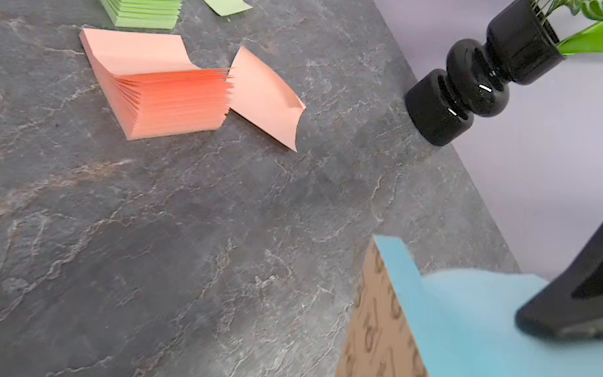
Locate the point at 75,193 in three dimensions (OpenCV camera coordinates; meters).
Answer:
(-0.129, 0.004, 0.257)

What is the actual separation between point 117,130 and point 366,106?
0.313 meters

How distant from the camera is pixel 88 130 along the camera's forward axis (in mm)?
284

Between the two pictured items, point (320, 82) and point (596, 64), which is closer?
point (320, 82)

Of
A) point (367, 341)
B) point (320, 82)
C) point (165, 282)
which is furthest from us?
point (320, 82)

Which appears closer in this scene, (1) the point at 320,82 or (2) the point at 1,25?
(2) the point at 1,25

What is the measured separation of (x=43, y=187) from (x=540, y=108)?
610 mm

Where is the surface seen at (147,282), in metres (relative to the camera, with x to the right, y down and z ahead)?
(-0.090, 0.052, 0.257)

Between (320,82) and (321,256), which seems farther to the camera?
(320,82)

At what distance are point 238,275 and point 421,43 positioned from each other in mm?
543

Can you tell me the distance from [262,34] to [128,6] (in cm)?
15.1

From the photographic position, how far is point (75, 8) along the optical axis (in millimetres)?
326

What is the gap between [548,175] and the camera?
622mm

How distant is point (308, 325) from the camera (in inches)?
12.43

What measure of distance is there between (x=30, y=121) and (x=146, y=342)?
13.6cm

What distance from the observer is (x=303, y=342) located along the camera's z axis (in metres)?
0.305

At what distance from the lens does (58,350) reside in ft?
0.696

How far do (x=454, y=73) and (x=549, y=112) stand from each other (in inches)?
6.44

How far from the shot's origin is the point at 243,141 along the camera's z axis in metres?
0.368

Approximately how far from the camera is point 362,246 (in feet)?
1.317

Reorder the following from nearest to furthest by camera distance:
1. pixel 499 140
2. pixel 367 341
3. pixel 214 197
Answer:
1. pixel 367 341
2. pixel 214 197
3. pixel 499 140

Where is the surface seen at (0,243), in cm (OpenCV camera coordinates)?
(-14.8, 2.6, 22.1)

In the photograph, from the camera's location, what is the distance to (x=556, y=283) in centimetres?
10.9
